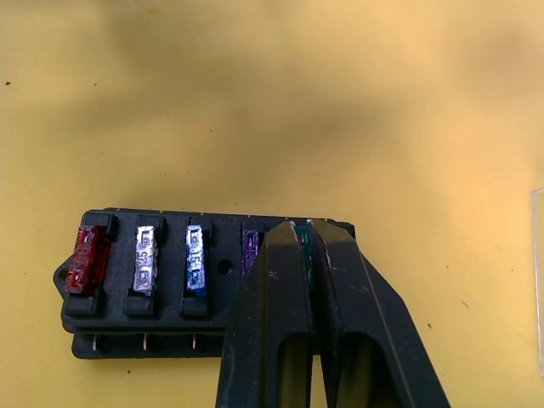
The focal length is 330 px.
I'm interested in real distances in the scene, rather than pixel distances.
From the spot at pixel 243,313, how far is the spot at pixel 328,55? Answer in a sentence.
The vector from the spot at pixel 243,313 to the spot at pixel 328,55 has a length of 164 millimetres.
How far is the green fuse seen at 302,247 from the spot at pixel 514,211? Answer in a sentence.
The spot at pixel 514,211 lies at a distance from the green fuse seen at 302,247 of about 146 millimetres.
From this vantage point, how far off is the spot at pixel 155,286? Answer in a sentence.
The spot at pixel 155,286 lies at roughly 103 millimetres from the camera.
how far is the spot at pixel 155,286 from the spot at pixel 354,22 in real life
Answer in a sentence.
From the spot at pixel 354,22 to the spot at pixel 155,286 it is 186 millimetres.
The spot at pixel 514,211 closer than 72 millimetres to the lens?
nope
